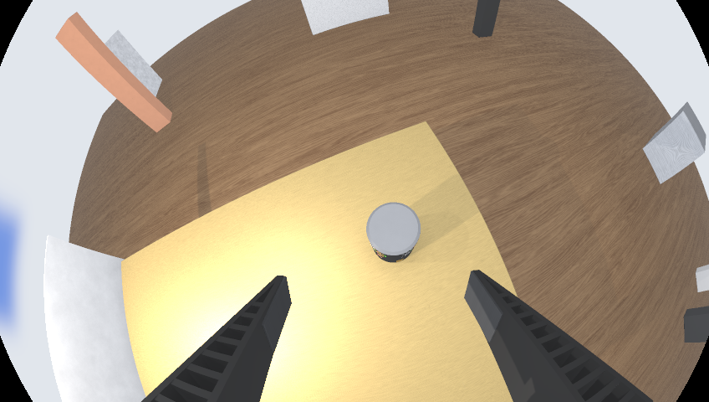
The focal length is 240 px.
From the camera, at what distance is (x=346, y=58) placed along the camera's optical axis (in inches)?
61.43

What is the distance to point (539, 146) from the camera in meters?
1.086

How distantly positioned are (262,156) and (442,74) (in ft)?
4.277

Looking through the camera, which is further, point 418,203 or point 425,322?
point 418,203

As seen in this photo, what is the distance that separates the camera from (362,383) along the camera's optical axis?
327mm

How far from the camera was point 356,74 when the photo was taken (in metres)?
1.469

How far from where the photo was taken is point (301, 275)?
1.358 ft

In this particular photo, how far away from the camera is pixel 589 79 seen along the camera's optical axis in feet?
3.965

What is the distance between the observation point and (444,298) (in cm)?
36.1

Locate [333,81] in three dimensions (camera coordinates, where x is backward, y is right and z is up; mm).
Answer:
(-1478, -147, 820)

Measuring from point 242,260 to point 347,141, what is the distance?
97.0 cm

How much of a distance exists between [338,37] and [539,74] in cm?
171.9

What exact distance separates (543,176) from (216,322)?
154.7 centimetres

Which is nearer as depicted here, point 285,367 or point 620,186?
point 285,367

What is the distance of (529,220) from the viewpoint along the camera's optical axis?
3.160 feet

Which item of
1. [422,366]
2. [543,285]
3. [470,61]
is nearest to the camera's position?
[422,366]

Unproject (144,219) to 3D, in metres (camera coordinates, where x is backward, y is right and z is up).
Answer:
(-1.376, -1.708, -0.146)
